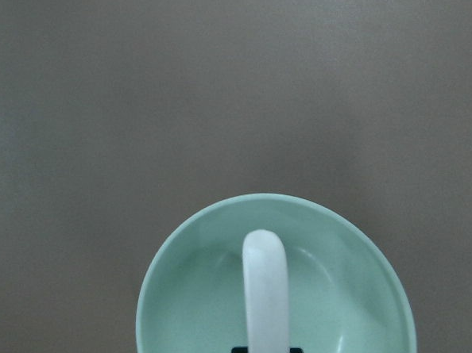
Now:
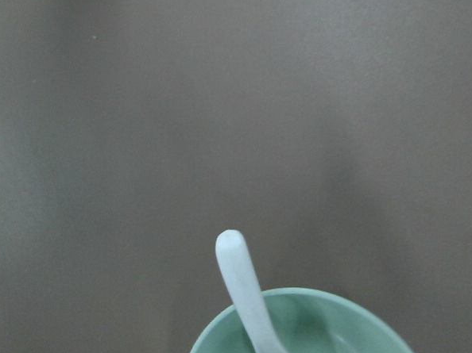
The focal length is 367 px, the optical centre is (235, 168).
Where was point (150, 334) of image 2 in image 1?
[112, 258]
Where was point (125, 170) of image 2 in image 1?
[91, 89]
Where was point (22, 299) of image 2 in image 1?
out of view
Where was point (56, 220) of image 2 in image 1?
[15, 141]
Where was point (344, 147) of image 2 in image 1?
[325, 68]
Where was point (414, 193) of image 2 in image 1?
[393, 117]
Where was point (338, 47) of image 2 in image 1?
out of view
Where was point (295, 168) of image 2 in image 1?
[273, 89]
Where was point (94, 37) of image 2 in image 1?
out of view
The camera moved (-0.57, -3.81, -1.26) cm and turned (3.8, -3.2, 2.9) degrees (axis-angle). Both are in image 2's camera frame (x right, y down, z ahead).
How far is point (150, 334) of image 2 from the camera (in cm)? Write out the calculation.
In image 1: (112, 258)
Lens distortion: small
Without the rotation = (112, 258) rotated by (-3.8, 3.2, -2.9) degrees = (138, 288)
Shift in y = 288 − 334 = -46 px
Pixels from centre = 288 − 168 = 120 px
Depth = (focal length × move down − pixels from centre × move ahead) / shift = (367 × (-3.81) − 120 × (-1.26)) / (-46) = (-1398.27 − (-151.2)) / (-46) = -1247.07 / (-46) = 27.1 cm
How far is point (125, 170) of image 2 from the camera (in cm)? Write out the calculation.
In image 1: (91, 89)
Lens distortion: small
Without the rotation = (91, 89) rotated by (-3.8, 3.2, -2.9) degrees = (113, 122)
Shift in y = 122 − 170 = -48 px
Pixels from centre = 122 − 168 = -46 px
Depth = (focal length × move down − pixels from centre × move ahead) / shift = (367 × (-3.81) − (-46) × (-1.26)) / (-48) = (-1398.27 − 57.96) / (-48) = -1456.23 / (-48) = 30.3 cm
